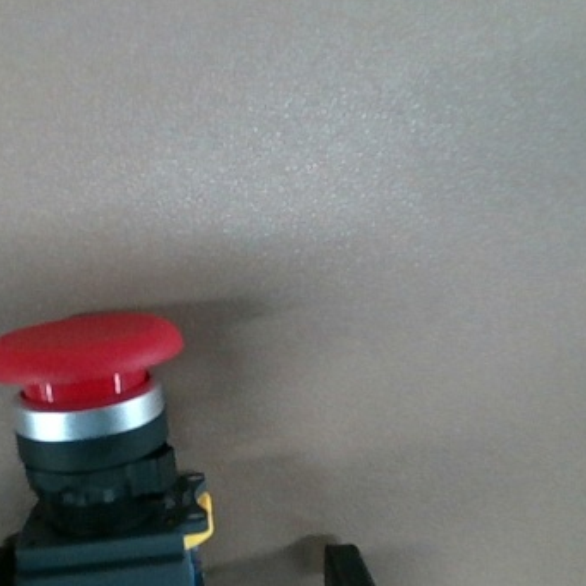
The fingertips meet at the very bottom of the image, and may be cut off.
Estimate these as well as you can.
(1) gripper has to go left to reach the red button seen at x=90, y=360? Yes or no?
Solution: Yes
